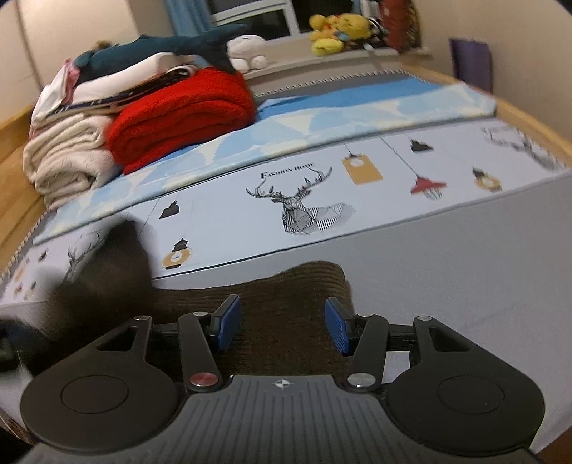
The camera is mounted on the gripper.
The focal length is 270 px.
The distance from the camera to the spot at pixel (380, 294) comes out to 12.4 in.
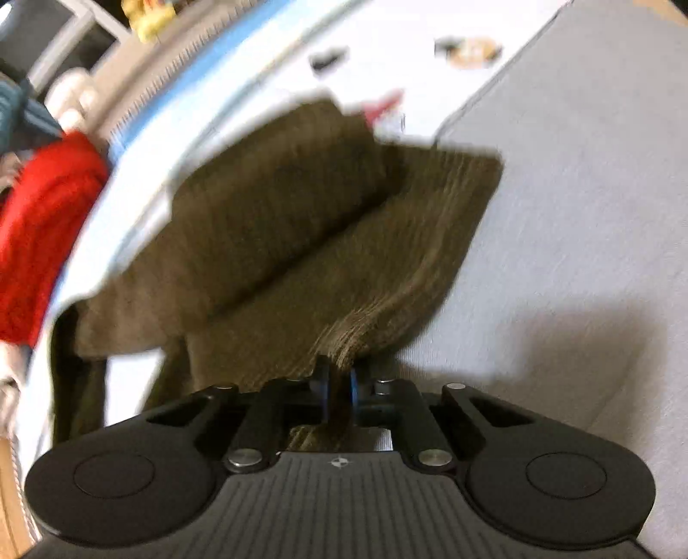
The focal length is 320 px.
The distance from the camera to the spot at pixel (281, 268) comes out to 8.0 in.
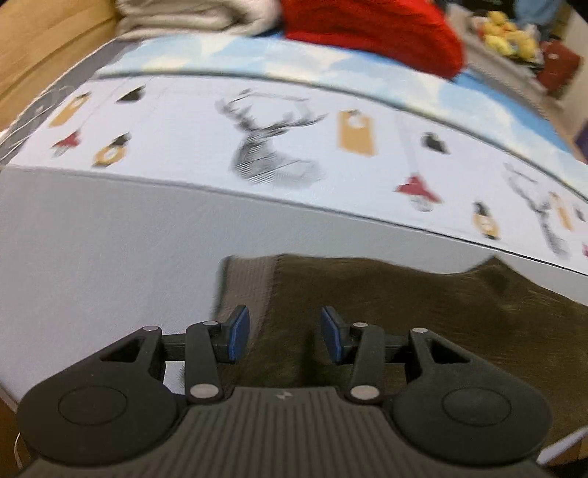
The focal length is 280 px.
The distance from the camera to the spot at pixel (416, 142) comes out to 17.4 in.
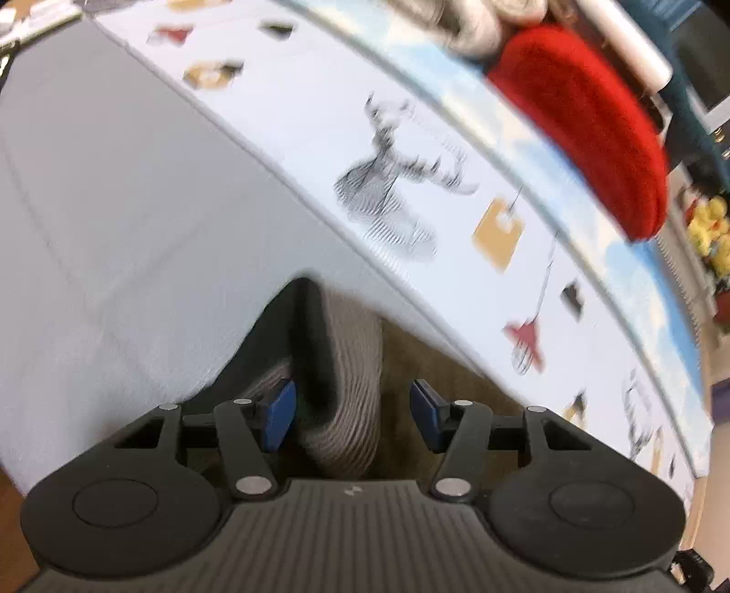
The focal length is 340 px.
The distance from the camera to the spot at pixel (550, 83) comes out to 20.2 in.
